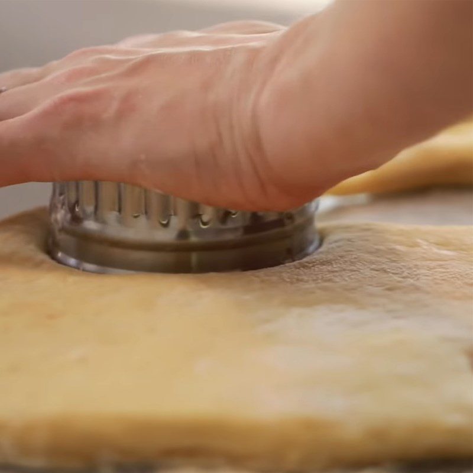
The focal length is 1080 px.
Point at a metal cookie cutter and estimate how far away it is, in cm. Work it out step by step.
Position in the image: (169, 233)
Edge pixels: (51, 223), (316, 242)
Apparent size = sqrt((316 - 51)^2 + (242 - 223)^2) = 266 px
Actual size ≈ 8.4 cm
Distance from the camera = focal length * actual size / apparent size = 1080 * 8.4 / 266 = 34.1 cm
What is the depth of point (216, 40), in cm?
36.7
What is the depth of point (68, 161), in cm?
33.1
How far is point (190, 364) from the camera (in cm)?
27.6
